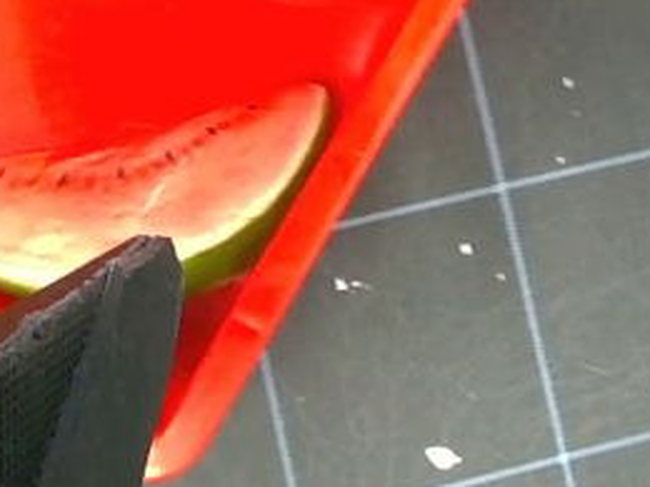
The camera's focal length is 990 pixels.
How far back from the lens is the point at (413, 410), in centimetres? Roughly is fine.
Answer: 39 centimetres
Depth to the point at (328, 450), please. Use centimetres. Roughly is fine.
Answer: 39 centimetres
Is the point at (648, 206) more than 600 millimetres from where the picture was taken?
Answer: no
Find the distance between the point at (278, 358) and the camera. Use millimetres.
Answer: 391 millimetres
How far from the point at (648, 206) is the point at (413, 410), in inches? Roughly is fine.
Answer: 5 inches
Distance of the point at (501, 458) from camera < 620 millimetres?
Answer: yes
